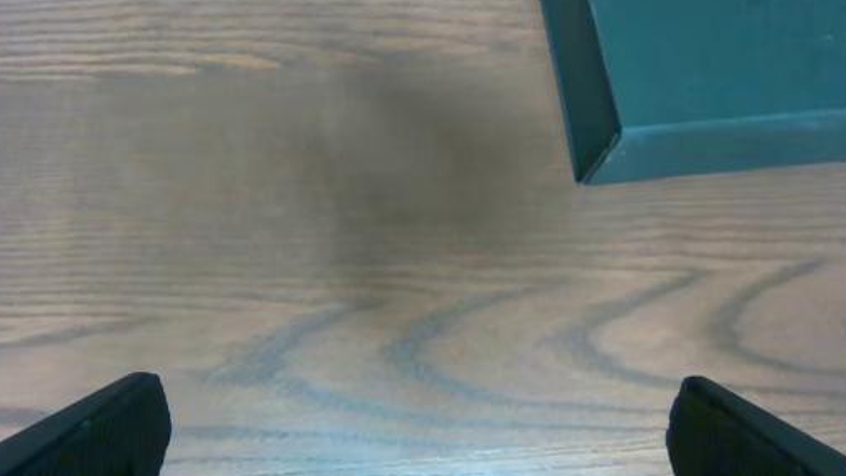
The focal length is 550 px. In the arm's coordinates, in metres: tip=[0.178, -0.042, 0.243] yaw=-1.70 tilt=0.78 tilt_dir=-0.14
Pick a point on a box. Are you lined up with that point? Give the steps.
Box: pixel (749, 49)
Spot straight below the gripper: (403, 399)
Gap right in the image ~ 0.197 m
Gap up in the image ~ 0.194 m
Image right, in the arm's axes = (cos(yaw), sin(yaw)) = (cos(-1.70), sin(-1.70)) = (-0.129, -0.992)
Image up, in the arm's axes = (-sin(yaw), cos(yaw)) = (0.992, -0.129)
Move = gap right * image right + gap up * image up = 0.197 * (-0.129, -0.992) + 0.194 * (0.992, -0.129) = (0.167, -0.220) m
Goal = tip + move = (0.178, -0.042) + (0.167, -0.220) = (0.345, -0.262) m
Distance to move = sqrt(0.167**2 + (-0.220)**2) = 0.276 m
Lined up (within 0.02 m)? 0.276 >= 0.02, so no
